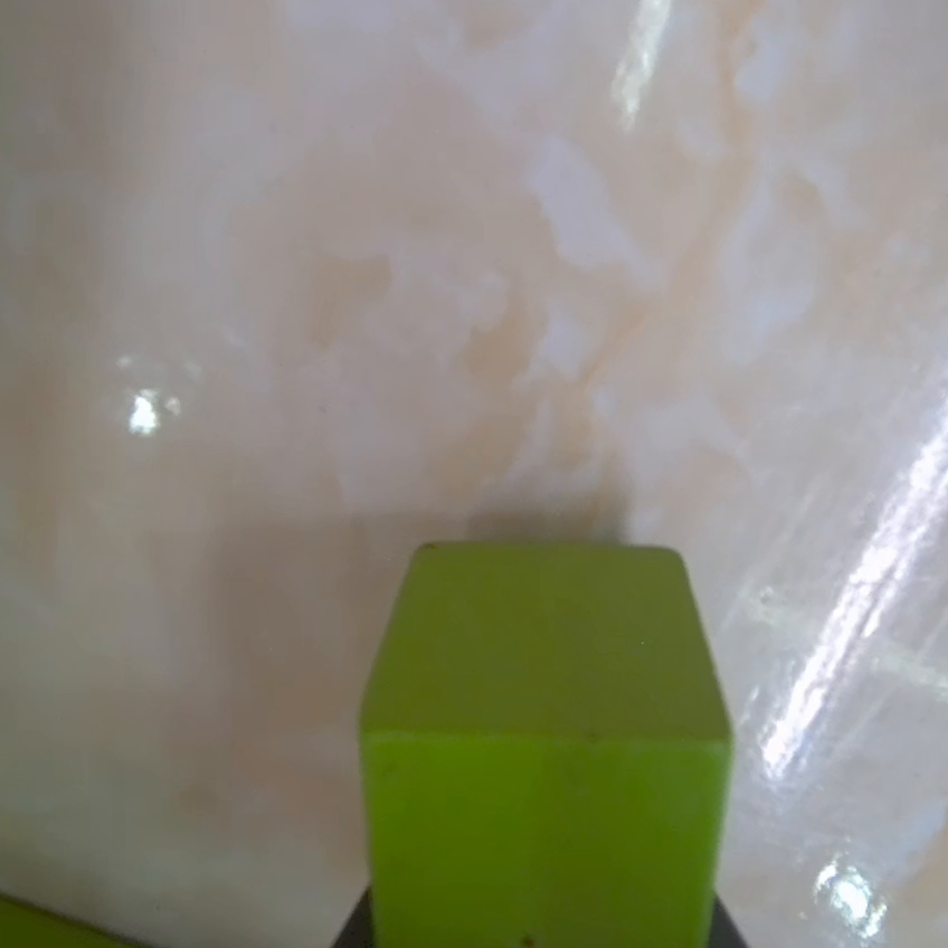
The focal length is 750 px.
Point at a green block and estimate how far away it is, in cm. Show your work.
Pixel: (521, 825)
Opposite edges: (370, 848), (717, 848)
Size in pixels = 717 - 370 = 347 px
Actual size ≈ 3.0 cm
Depth = focal length * actual size / size in pixels = 750 * 3.0 / 347 = 6.5 cm
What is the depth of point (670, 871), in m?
0.065
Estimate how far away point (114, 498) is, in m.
0.092
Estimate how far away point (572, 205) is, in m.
0.081
